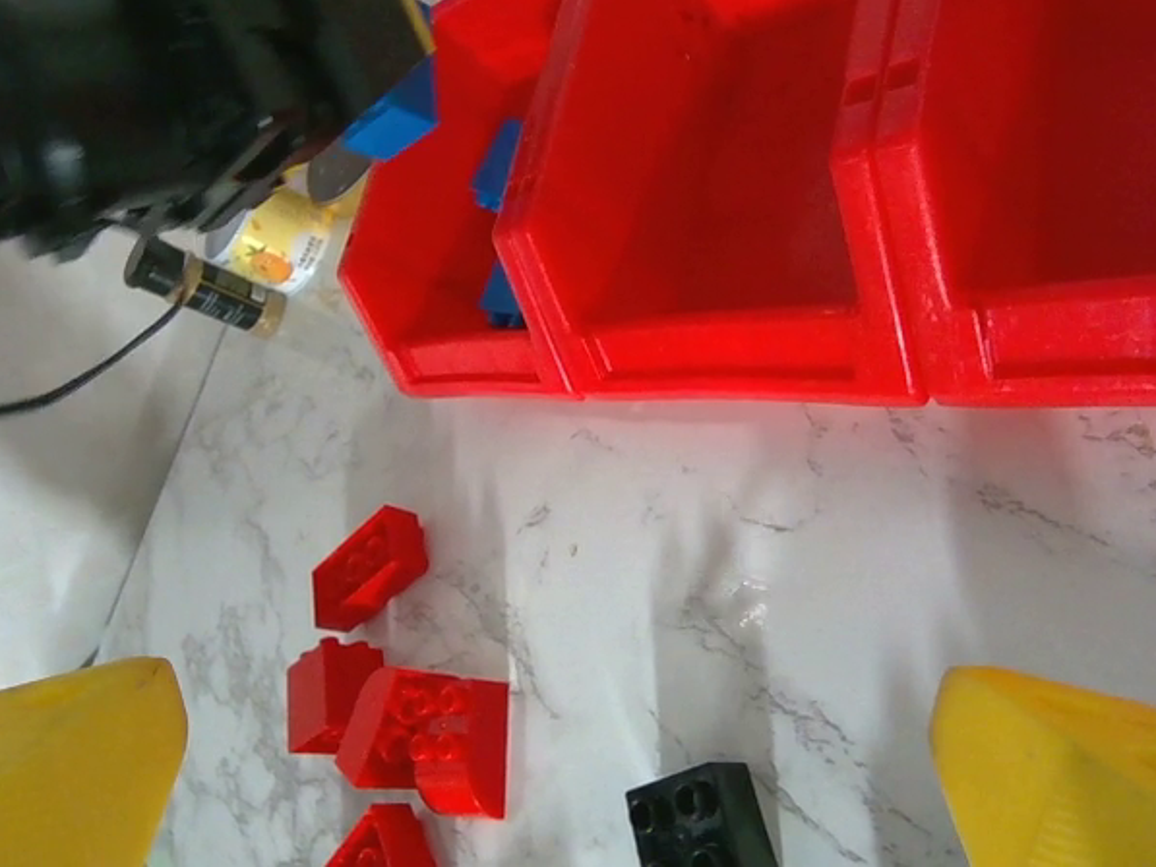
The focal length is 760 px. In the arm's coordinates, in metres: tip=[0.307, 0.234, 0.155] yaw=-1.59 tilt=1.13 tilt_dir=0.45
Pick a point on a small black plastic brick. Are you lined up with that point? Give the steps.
Small black plastic brick: pixel (698, 817)
Where the gripper would land if it went straight down: (959, 767)
Offset right in the image ≈ -0.061 m
Offset up in the image ≈ -0.010 m
Image right, in the arm's axes = (cos(yaw), sin(yaw)) = (cos(-1.59), sin(-1.59)) = (-0.019, -1.000)
Image up, in the arm's axes = (-sin(yaw), cos(yaw)) = (1.000, -0.019)
Move = offset right × image right + offset up × image up = -0.061 × (-0.019, -1.000) + (-0.010) × (1.000, -0.019) = (-0.009, 0.061) m
Target = tip + move = (0.307, 0.234) + (-0.009, 0.061) = (0.298, 0.295) m
Distance to move = √((-0.009)² + 0.061²) = 0.062 m
Lined up (within 0.02 m)? 0.062 ≥ 0.02, so no
